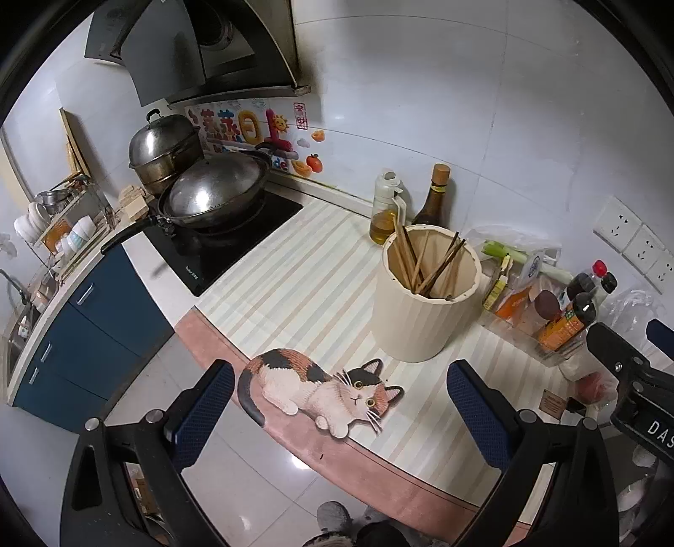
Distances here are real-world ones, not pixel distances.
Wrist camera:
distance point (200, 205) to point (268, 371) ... 43.3 centimetres
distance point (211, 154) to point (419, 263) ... 110.3 centimetres
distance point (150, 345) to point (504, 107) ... 182.0 centimetres
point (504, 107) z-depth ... 28.8 centimetres
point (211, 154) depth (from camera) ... 97.7 centimetres
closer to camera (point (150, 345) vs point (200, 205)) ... point (200, 205)
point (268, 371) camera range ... 45.0 centimetres
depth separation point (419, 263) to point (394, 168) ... 15.4 centimetres
